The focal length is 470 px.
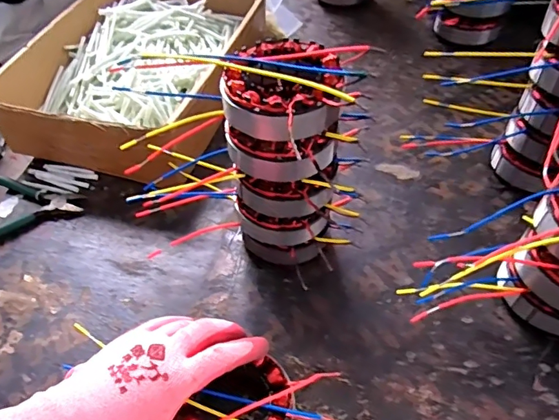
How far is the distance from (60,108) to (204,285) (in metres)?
0.31

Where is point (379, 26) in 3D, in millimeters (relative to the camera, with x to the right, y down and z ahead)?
(150, -285, 767)

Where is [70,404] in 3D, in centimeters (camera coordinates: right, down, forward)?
(-12.8, 11.9, 27.3)

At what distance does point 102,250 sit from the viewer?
46.6cm

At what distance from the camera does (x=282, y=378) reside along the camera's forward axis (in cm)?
35.3

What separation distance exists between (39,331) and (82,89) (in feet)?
1.04

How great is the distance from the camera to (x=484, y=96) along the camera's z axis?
642 mm

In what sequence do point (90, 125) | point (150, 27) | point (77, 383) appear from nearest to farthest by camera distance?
point (77, 383) → point (90, 125) → point (150, 27)

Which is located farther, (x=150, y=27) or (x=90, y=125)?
(x=150, y=27)

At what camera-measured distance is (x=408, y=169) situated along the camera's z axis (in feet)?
1.81

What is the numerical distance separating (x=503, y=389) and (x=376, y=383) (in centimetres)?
9.6

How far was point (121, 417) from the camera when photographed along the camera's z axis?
278 millimetres

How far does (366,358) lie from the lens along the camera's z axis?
15.95 inches

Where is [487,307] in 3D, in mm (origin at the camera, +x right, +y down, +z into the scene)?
(179, 86, 437)

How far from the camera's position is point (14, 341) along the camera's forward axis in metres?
0.40

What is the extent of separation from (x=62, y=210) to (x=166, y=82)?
0.620ft

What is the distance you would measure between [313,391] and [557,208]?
22.8cm

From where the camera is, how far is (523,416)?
0.38m

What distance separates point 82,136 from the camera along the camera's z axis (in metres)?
0.50

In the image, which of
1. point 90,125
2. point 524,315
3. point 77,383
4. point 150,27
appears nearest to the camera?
point 77,383

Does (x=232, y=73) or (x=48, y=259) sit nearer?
(x=232, y=73)

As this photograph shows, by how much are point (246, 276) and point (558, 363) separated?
266 millimetres

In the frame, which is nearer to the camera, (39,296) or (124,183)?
(39,296)
